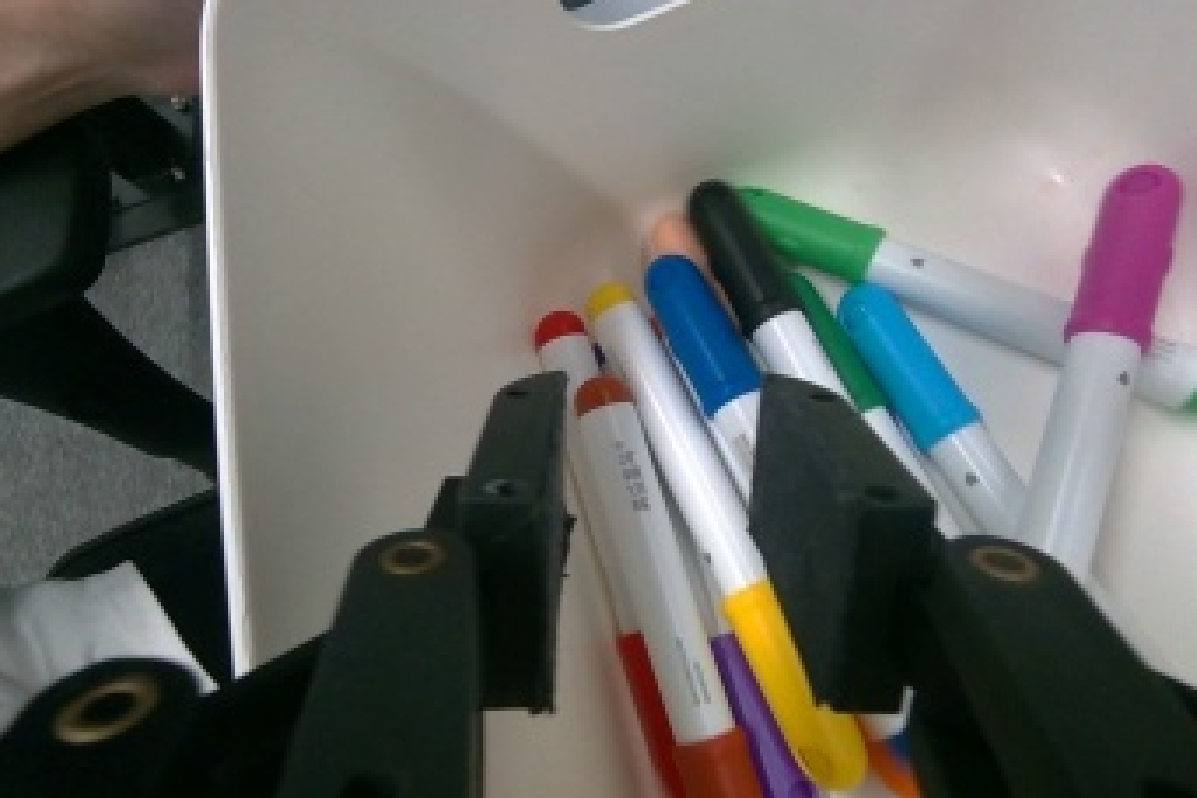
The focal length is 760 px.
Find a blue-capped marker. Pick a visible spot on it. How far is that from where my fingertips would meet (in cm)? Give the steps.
Where the fingertips would meet: pixel (647, 422), depth ≈ 11.2 cm
Blue-capped marker: pixel (936, 411), depth ≈ 18.7 cm
Ahead = object depth − fingertip depth = 18.7 − 11.2 = 7.5 cm
Right of the fingertips ≈ 7.7 cm
Down from the fingertips ≈ 0.2 cm
Total distance = √(ahead² + right² + down²) = √(7.5² + 7.7² + 0.2²) = 10.8 cm
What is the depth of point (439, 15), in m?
0.144
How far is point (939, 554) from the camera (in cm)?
6.9
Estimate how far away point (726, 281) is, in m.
0.203
